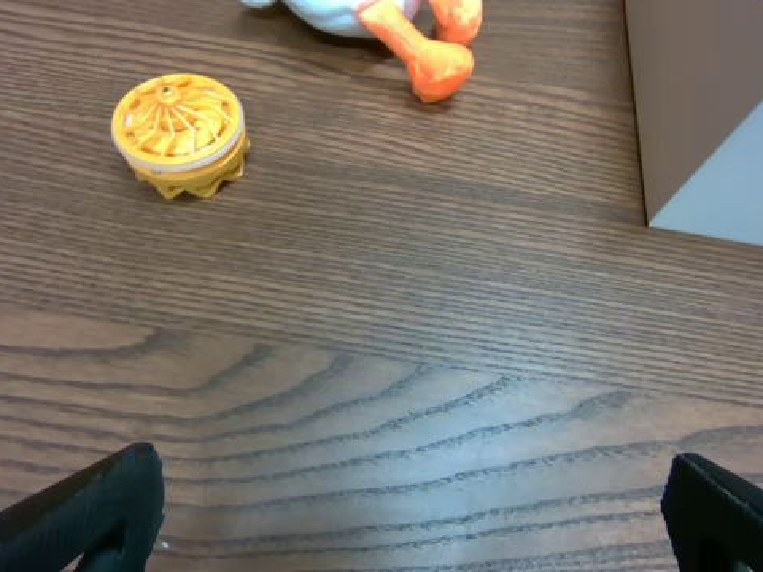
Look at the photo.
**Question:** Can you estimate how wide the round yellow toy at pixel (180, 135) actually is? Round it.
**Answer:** Close to 5 centimetres.

